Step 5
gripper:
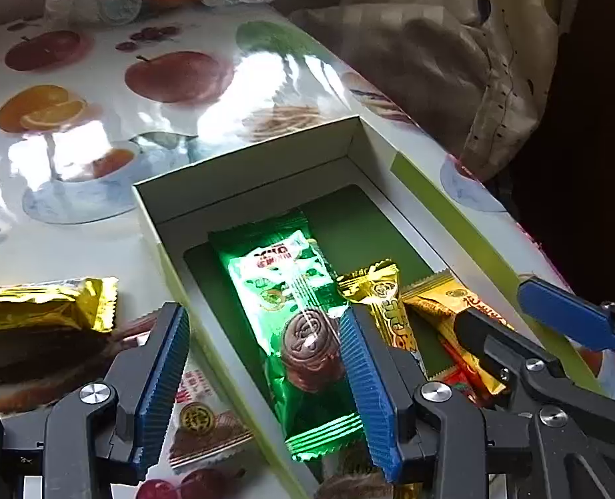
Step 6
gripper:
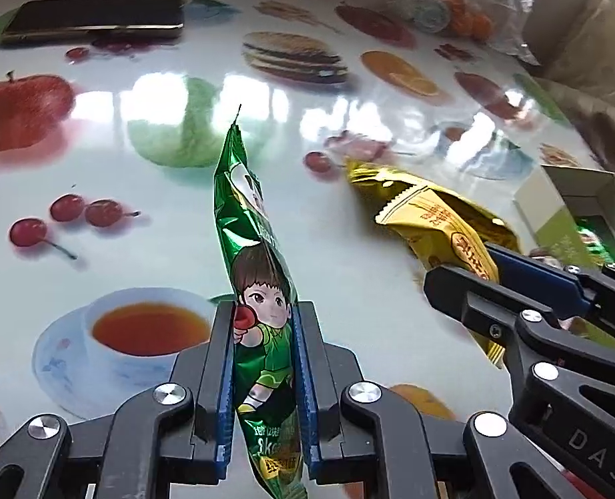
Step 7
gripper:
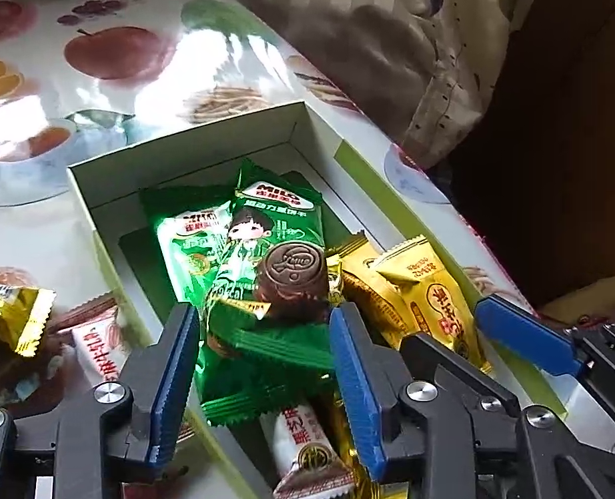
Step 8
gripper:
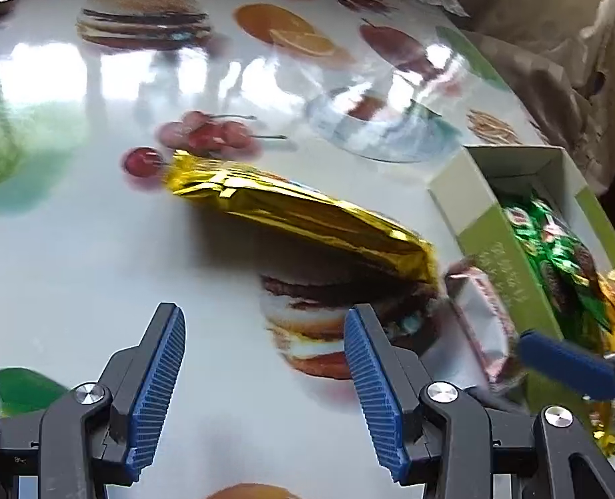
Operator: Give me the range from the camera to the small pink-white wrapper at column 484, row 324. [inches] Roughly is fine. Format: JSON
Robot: {"value_in": 7}
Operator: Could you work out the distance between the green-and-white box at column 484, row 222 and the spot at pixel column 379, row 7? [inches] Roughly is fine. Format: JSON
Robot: {"value_in": 11}
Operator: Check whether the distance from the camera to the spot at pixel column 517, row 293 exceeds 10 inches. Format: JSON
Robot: {"value": false}
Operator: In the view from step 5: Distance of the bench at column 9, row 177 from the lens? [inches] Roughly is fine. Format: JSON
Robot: {"value_in": 8}
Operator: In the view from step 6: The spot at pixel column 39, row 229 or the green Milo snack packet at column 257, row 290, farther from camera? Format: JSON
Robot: {"value": "spot at pixel column 39, row 229"}
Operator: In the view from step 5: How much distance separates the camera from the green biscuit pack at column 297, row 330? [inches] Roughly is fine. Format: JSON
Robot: {"value_in": 7}
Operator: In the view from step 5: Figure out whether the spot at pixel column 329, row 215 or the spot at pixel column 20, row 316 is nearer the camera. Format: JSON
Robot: {"value": "spot at pixel column 20, row 316"}
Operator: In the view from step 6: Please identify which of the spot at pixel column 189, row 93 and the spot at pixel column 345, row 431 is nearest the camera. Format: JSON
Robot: {"value": "spot at pixel column 345, row 431"}
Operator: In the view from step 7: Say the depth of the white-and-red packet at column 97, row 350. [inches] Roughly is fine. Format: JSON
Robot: {"value_in": 6}
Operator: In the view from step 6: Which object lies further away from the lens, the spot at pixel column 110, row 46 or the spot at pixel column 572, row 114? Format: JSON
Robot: {"value": "spot at pixel column 572, row 114"}
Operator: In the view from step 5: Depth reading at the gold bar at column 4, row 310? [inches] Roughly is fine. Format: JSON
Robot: {"value_in": 6}
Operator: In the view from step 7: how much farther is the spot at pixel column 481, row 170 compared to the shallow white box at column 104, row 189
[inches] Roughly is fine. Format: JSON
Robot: {"value_in": 26}
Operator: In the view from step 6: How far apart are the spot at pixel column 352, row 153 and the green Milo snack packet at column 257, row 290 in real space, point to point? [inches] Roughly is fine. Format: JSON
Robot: {"value_in": 7}
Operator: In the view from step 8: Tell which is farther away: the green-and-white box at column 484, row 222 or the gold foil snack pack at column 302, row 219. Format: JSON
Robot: {"value": "green-and-white box"}
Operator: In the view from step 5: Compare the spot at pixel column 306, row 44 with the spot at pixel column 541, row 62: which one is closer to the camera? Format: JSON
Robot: {"value": "spot at pixel column 306, row 44"}
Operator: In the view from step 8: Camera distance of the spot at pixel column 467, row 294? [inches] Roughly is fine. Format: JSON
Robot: {"value_in": 8}
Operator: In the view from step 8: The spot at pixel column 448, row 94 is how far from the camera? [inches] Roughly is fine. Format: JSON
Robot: {"value_in": 13}
